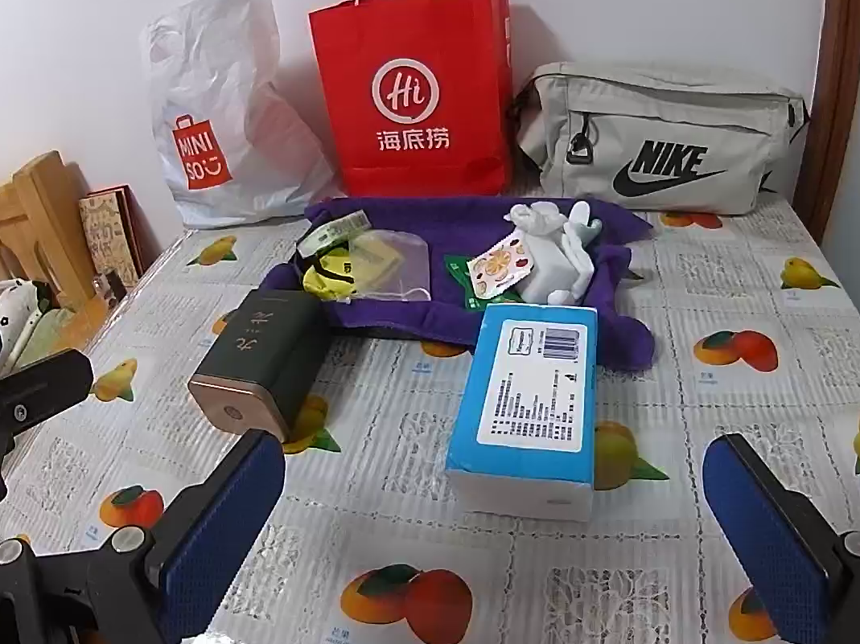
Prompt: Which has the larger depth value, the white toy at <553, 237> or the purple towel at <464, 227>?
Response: the purple towel

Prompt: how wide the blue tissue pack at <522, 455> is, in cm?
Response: 8.7 cm

